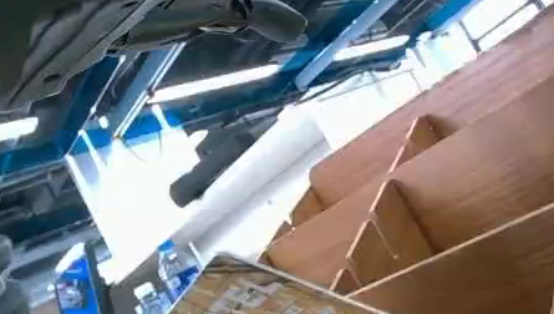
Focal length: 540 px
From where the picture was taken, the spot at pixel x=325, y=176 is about 12.0 in away.
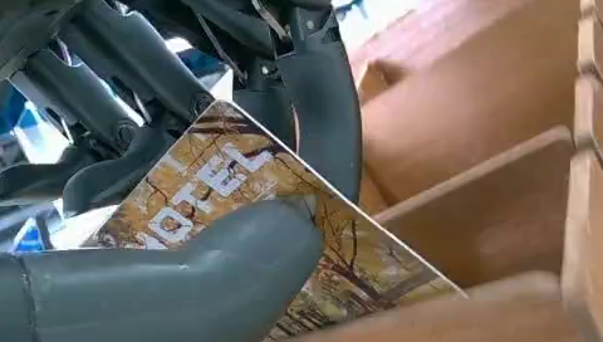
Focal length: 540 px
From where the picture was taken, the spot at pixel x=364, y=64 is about 9.4 in away.
